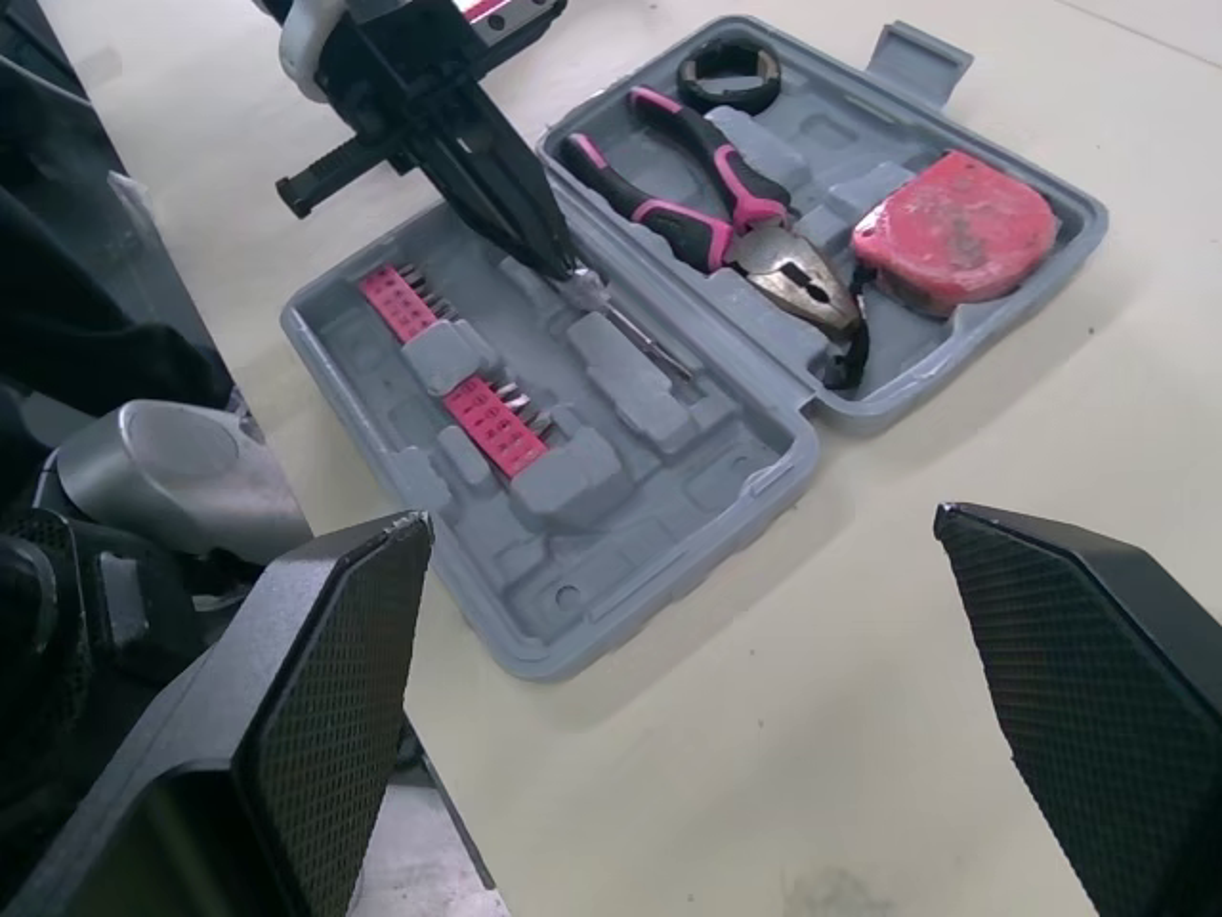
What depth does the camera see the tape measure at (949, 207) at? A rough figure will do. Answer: 26 cm
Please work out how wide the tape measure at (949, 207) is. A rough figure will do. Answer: 6 cm
